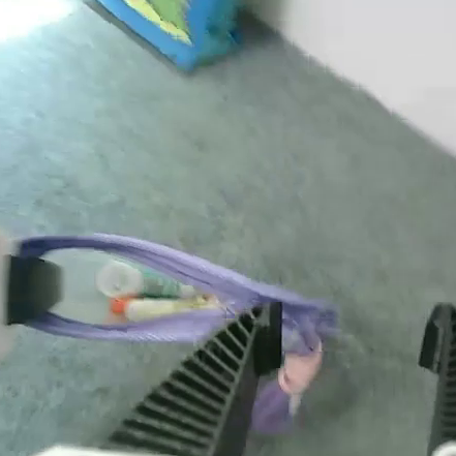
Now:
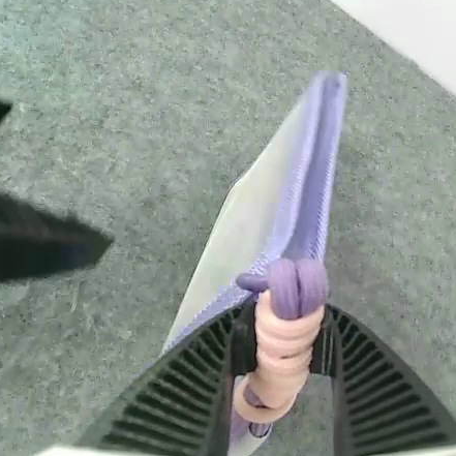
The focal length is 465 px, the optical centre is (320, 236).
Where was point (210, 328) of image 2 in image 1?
on the gripper
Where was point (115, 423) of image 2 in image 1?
on the gripper
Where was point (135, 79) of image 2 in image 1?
[337, 286]
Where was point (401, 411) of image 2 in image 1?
on the gripper
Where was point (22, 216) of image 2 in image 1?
on the gripper
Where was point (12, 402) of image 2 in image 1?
out of view
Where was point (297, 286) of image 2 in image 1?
moved
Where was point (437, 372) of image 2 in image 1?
out of view
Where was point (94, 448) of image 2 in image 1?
on the gripper
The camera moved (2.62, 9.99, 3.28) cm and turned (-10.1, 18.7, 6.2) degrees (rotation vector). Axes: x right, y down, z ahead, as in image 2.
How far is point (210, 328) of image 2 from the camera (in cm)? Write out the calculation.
In image 1: it moves with the camera, so can't triangulate
Depth by eye ≈ 11.6 cm
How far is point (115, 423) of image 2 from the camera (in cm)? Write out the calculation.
In image 1: it moves with the camera, so can't triangulate
Depth by eye ≈ 8.2 cm
